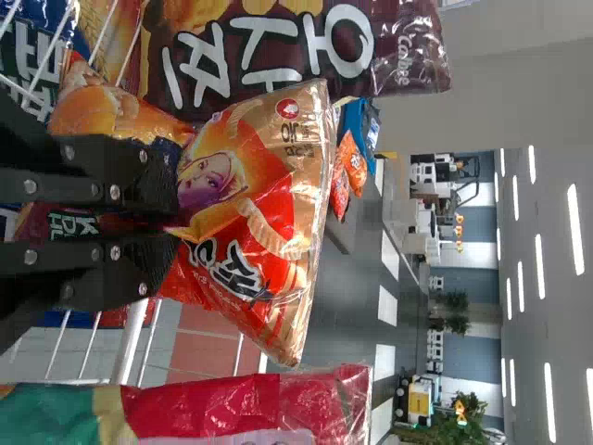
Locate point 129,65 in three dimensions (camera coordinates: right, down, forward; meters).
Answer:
(-0.133, -0.120, 0.280)

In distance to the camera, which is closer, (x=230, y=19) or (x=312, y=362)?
(x=230, y=19)

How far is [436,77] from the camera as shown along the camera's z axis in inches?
9.17

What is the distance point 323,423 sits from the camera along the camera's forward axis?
16.0 centimetres

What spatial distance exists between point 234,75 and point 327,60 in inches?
2.53

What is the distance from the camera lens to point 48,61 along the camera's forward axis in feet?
0.851

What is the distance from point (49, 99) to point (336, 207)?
3.399ft

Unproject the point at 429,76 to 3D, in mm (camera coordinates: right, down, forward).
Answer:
(82, -92, 233)

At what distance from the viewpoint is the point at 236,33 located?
0.808 ft

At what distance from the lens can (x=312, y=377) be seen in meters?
0.169

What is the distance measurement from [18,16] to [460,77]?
172.9 centimetres

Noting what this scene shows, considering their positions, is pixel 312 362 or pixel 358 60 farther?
pixel 312 362

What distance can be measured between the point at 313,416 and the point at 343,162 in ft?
3.854

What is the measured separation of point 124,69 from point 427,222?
674.3 cm

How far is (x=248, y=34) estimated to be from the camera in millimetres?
245

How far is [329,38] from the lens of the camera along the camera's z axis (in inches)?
9.30

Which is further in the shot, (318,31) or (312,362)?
(312,362)

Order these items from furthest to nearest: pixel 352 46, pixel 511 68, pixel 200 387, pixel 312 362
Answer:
1. pixel 312 362
2. pixel 511 68
3. pixel 352 46
4. pixel 200 387

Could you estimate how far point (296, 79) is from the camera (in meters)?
0.244

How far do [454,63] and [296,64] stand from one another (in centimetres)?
161.0

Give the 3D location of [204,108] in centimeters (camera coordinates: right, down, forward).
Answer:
(-6.9, -8.1, 26.1)

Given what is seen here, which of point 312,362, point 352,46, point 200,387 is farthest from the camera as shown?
point 312,362

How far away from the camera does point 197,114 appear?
0.263 m
